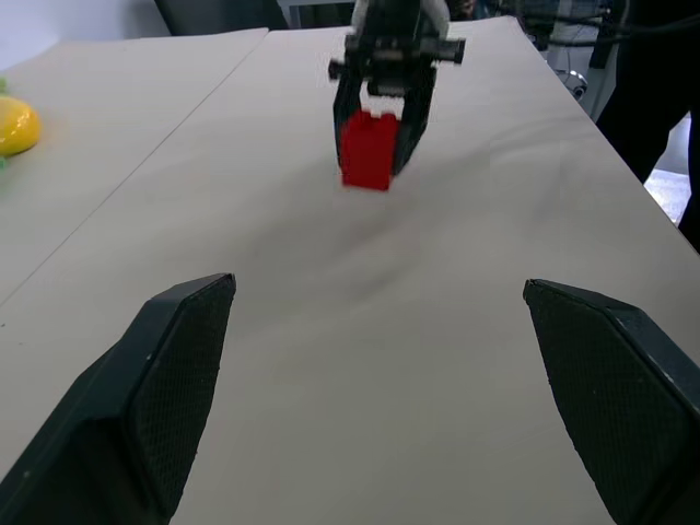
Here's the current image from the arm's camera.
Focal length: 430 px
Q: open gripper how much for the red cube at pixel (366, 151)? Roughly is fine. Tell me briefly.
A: Best guess: 3 cm.
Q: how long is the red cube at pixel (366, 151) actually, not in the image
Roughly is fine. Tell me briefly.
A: 5 cm.
